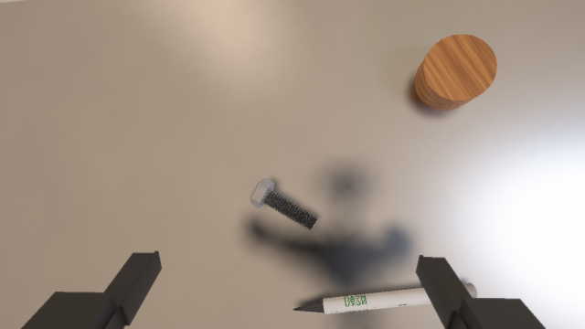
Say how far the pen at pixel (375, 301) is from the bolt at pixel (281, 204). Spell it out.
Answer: three inches
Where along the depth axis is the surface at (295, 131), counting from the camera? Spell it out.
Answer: seven inches
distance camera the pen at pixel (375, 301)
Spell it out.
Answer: seven inches
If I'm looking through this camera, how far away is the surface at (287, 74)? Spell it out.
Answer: eight inches
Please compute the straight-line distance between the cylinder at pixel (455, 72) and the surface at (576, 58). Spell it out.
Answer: three inches
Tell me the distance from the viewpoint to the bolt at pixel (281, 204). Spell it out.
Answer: seven inches
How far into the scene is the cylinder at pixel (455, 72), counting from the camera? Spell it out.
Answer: six inches
